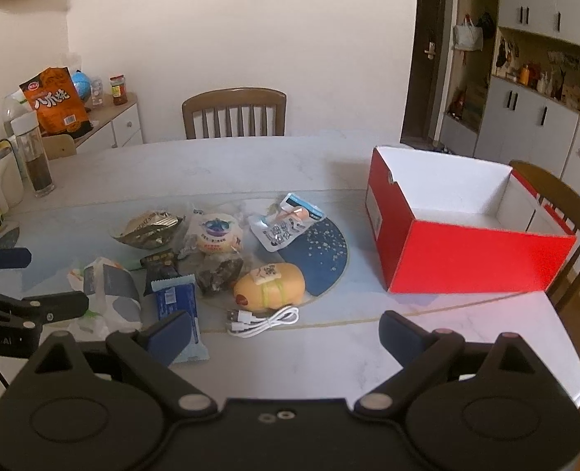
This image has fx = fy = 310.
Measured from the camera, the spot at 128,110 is 114.0 centimetres away.
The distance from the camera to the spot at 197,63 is 118.4 centimetres.
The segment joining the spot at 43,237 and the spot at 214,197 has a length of 34.7 centimetres.
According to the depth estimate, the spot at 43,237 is 43.4 centimetres from the camera.
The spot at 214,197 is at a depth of 53.8 centimetres.
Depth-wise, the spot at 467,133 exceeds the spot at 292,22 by 137.9 centimetres.
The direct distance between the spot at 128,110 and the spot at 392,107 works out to 126.0 centimetres.
